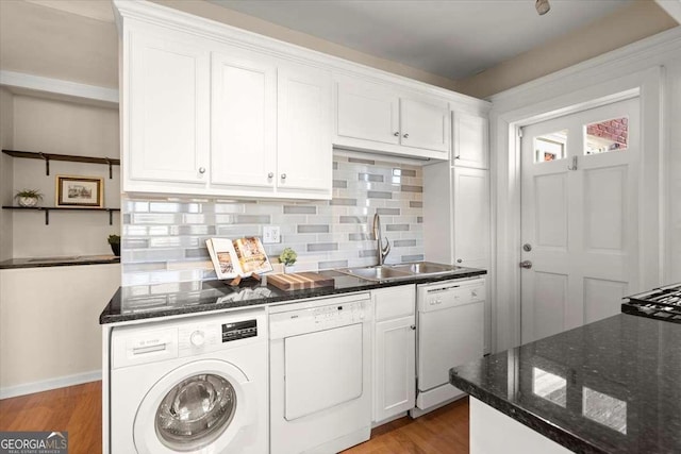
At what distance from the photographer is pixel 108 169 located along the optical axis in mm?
3484

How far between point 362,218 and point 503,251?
4.23 feet

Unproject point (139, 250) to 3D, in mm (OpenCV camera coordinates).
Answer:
(-1146, 134, 1979)

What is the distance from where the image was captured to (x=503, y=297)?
9.90 feet

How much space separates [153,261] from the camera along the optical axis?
2.01 meters

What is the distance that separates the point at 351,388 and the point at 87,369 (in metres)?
2.42

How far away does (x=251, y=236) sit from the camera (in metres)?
2.31

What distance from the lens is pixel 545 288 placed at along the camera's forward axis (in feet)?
9.25

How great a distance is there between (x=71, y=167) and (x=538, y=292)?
4395 mm

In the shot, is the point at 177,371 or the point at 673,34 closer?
the point at 177,371

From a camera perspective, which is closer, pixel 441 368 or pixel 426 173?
pixel 441 368

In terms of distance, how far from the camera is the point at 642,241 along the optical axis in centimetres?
219

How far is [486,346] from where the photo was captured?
3.10 metres

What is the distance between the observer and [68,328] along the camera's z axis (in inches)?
112

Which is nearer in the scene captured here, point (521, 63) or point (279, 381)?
point (279, 381)

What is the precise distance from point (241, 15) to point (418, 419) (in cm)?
299

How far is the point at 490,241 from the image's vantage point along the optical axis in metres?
3.08

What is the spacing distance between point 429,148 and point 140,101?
1942 millimetres

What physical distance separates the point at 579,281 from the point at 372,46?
8.00ft

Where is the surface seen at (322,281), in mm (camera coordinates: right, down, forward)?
(-99, 308, 1963)

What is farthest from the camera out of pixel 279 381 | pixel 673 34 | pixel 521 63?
pixel 521 63

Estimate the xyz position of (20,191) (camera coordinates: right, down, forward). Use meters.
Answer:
(-2.88, -0.32, 3.12)

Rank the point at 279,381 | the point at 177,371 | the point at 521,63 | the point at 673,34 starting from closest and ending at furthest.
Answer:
1. the point at 177,371
2. the point at 279,381
3. the point at 673,34
4. the point at 521,63
